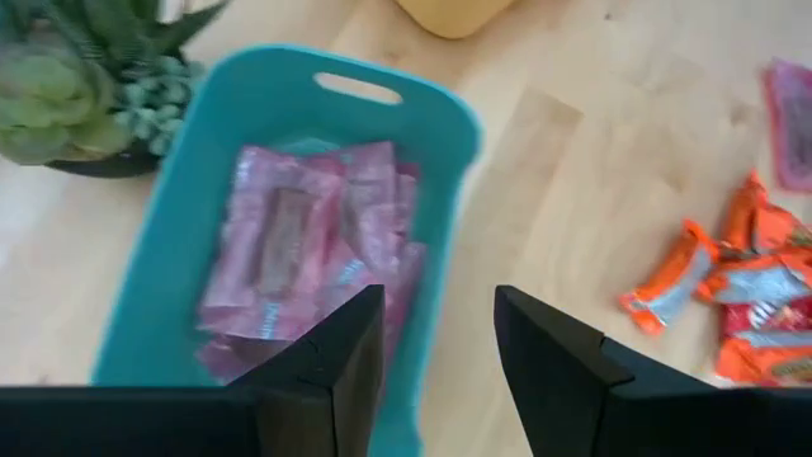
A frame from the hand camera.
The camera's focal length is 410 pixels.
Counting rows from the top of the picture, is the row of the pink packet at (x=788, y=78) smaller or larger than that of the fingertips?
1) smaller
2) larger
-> 1
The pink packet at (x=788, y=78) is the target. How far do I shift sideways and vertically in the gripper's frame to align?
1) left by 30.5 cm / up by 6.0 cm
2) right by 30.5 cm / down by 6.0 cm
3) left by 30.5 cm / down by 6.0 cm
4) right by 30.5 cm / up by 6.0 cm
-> 4
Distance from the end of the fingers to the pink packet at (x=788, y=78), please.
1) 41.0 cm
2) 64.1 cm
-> 1
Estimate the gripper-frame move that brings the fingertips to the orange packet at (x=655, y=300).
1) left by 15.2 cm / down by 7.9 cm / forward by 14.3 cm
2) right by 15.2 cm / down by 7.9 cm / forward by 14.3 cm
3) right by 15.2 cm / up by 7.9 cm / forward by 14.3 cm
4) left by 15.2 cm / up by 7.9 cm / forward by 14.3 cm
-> 2
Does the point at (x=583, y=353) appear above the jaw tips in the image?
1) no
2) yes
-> 1
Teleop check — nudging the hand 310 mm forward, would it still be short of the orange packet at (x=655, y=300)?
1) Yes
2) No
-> 2
